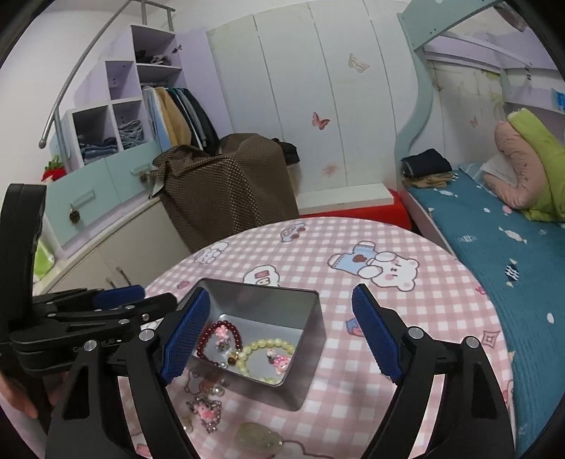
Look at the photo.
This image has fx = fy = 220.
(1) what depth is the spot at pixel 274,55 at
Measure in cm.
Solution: 113.4 centimetres from the camera.
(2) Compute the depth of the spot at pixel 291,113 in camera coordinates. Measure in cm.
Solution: Close to 135.1 centimetres.
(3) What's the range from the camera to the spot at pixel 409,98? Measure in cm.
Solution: Estimated at 107.6 centimetres.
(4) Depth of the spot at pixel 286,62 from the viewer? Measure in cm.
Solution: Somewhere near 115.4 centimetres.
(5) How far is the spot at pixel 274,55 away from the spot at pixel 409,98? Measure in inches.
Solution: Estimated: 38.4 inches.
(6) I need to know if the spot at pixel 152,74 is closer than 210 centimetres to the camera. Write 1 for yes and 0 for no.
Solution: 1
